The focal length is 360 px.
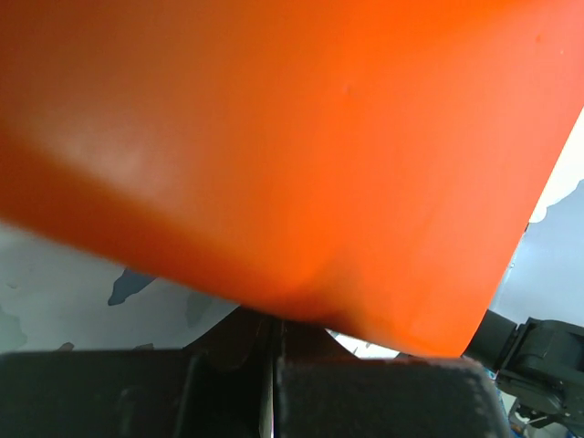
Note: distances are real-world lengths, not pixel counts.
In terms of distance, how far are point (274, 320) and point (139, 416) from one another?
2.66 inches

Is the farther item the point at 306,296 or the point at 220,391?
the point at 306,296

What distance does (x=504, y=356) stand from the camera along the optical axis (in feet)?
1.231

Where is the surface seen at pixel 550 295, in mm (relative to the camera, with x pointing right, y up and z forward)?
(458, -133, 636)

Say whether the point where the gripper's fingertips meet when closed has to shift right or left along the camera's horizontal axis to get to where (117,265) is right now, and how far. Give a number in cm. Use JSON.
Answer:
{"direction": "left", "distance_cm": 4.3}

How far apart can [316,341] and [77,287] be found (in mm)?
65

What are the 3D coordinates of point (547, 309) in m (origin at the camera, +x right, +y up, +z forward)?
(0.461, -0.162, 0.648)

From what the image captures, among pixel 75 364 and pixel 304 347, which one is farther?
pixel 304 347

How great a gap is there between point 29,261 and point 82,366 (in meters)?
0.067

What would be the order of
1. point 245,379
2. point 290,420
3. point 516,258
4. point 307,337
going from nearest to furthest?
point 290,420 → point 245,379 → point 307,337 → point 516,258

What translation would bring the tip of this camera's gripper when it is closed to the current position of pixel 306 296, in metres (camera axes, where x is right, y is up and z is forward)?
(0.011, 0.004, -0.049)

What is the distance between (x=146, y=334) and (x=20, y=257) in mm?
47

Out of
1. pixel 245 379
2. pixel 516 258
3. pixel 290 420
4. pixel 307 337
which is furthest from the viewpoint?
pixel 516 258

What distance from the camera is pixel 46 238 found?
0.273 feet

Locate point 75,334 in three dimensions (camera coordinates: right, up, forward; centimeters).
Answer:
(-6.2, -3.1, 9.8)

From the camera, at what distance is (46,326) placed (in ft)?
0.300

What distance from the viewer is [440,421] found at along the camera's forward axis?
0.096ft

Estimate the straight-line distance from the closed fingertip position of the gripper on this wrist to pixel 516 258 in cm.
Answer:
66.0

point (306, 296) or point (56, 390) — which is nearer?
point (56, 390)

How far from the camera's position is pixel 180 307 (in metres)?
0.123

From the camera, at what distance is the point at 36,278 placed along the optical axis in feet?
0.280

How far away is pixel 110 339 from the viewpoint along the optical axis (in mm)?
107

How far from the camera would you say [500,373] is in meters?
0.367

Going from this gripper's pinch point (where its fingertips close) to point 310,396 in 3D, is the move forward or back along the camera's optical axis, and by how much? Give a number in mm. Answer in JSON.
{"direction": "back", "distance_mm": 118}

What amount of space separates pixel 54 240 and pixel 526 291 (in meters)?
0.772

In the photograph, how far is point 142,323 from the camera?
11.3 cm
